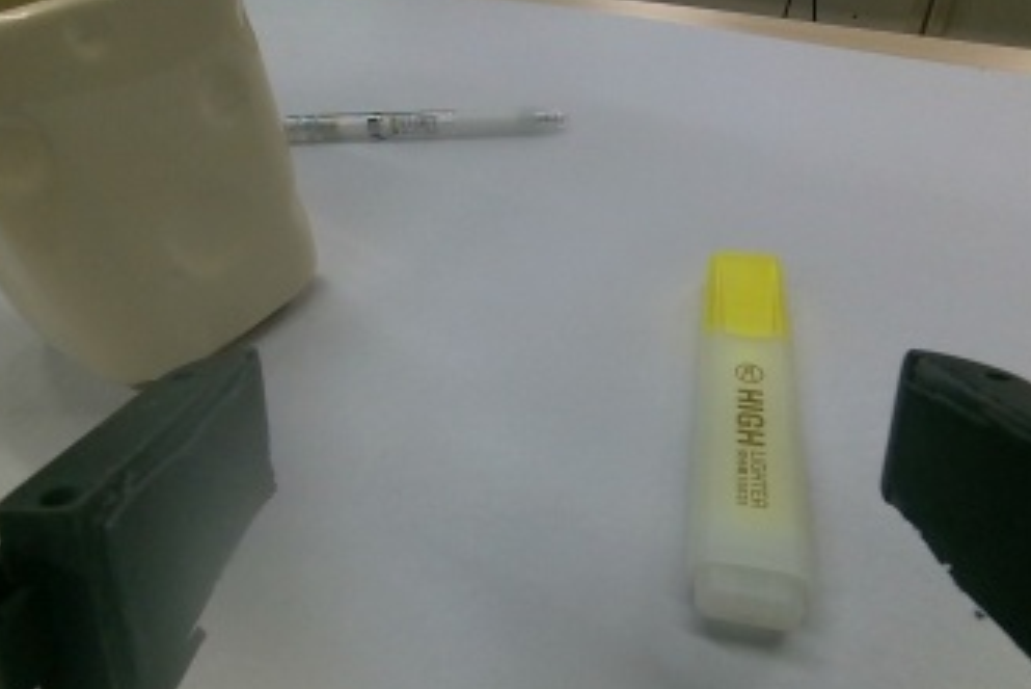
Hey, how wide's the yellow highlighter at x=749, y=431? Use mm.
24
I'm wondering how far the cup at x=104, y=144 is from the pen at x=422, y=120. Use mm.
178
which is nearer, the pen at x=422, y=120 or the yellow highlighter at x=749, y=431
yellow highlighter
